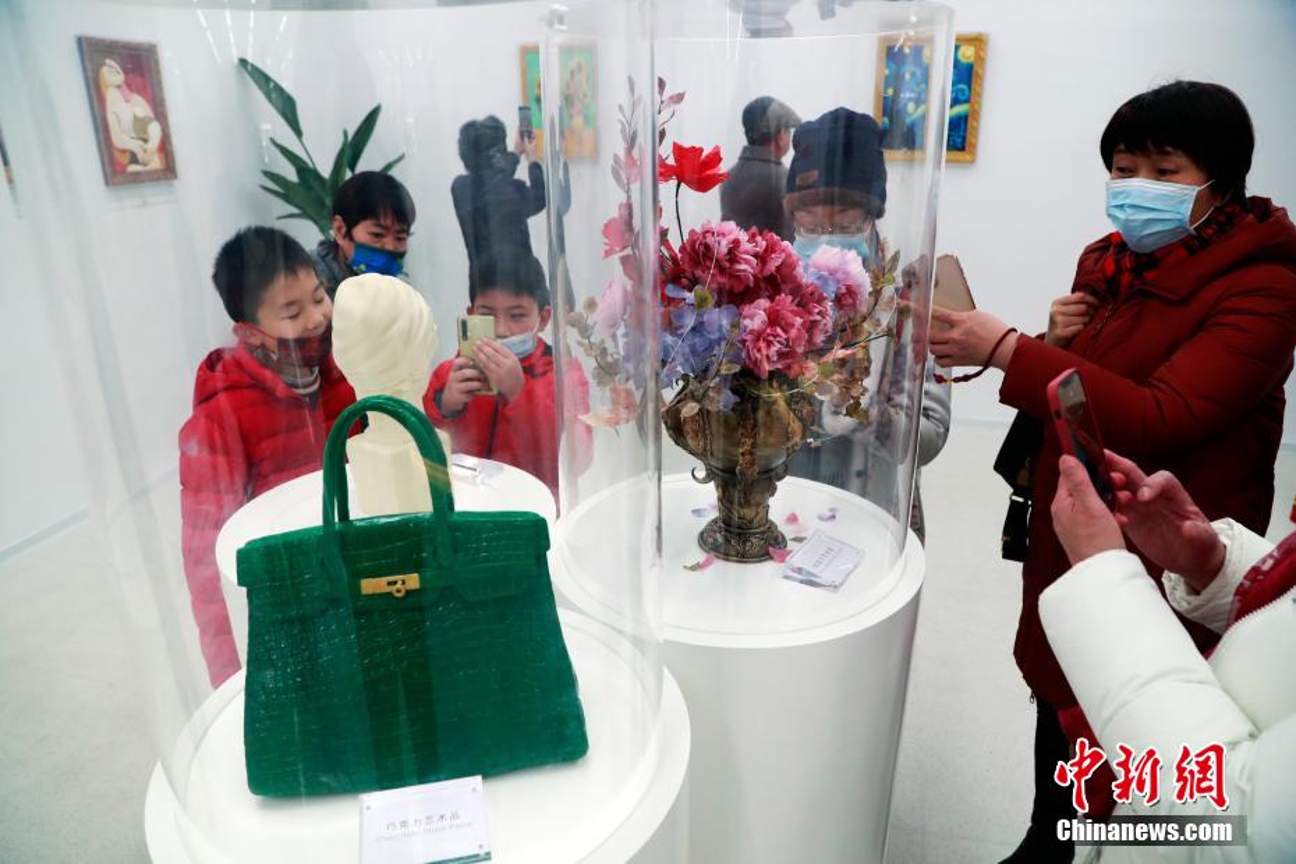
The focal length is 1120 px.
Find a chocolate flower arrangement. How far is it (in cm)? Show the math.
Location: (728, 303)
Opposite edges: (605, 244), (867, 367)
Apparent size = √((867 − 605)² + (367 − 244)²) = 289 px
Actual size ≈ 41.9 cm
Depth = focal length × actual size / apparent size = 1120 × 41.9 / 289 = 162.4 cm
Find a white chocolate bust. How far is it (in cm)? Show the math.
Location: (386, 368)
Opposite edges: (378, 273), (395, 510)
Apparent size = √((395 − 378)² + (510 − 273)²) = 238 px
Actual size ≈ 33.0 cm
Depth = focal length × actual size / apparent size = 1120 × 33.0 / 238 = 155.3 cm
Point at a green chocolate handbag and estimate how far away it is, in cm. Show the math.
Location: (403, 641)
Opposite edges: (247, 683), (551, 602)
Apparent size = √((551 − 247)² + (683 − 602)²) = 315 px
Actual size ≈ 35.1 cm
Depth = focal length × actual size / apparent size = 1120 × 35.1 / 315 = 124.8 cm
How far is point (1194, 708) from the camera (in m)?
1.184
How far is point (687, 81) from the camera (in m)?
1.688
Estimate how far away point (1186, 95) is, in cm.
180.8
